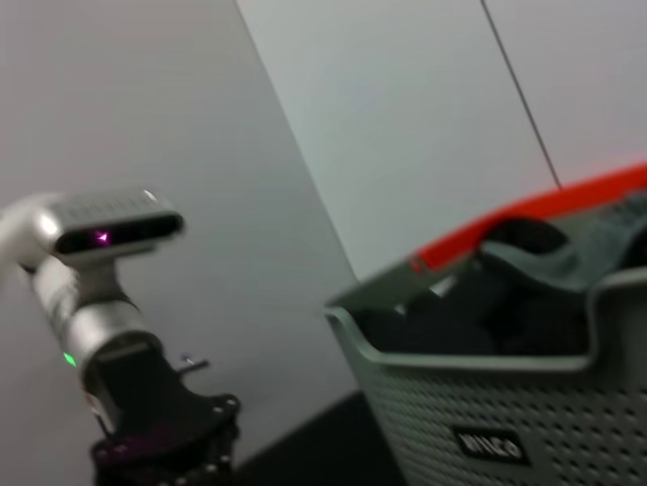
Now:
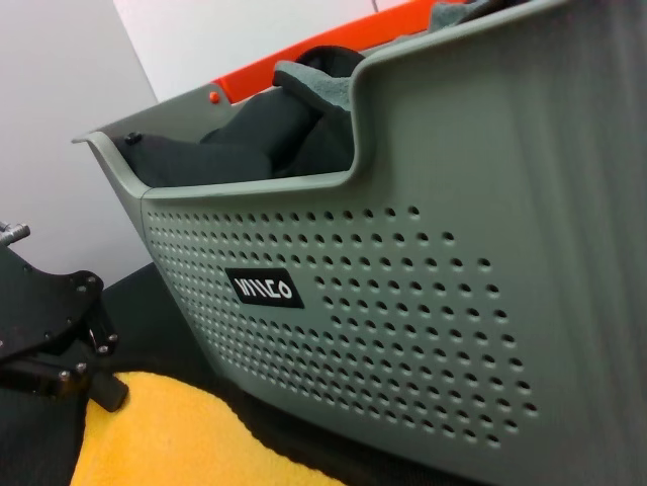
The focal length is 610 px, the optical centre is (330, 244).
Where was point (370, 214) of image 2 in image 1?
[601, 391]
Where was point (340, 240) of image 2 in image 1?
[571, 411]
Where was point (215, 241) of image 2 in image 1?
[443, 401]
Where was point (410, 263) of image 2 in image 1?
[641, 435]
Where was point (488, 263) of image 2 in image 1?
out of view
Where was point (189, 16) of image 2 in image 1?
[378, 192]
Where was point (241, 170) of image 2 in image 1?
[465, 342]
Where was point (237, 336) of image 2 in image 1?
[455, 484]
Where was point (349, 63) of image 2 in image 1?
[535, 236]
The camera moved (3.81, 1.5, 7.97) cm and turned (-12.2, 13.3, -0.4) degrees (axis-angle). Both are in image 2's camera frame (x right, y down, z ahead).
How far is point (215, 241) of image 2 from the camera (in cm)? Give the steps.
Same point in image 1: (443, 401)
Lens distortion: small
Corrected for the turn = (443, 401) rotated by (12.2, -13.3, 0.4) degrees = (298, 266)
Disparity in x = 298 - 215 = 83 px
Pixels from centre = 298 - 330 = -32 px
Depth = (focal length · move right - pixels from centre · move ahead) / disparity = (610 · 3.81 - (-32) · 7.97) / 83 = (2324.1 - (-255.04)) / 83 = 2579.14 / 83 = 31.1 cm
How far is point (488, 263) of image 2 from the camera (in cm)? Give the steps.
Same point in image 1: out of view, so can't triangulate
Depth ≈ 20.3 cm
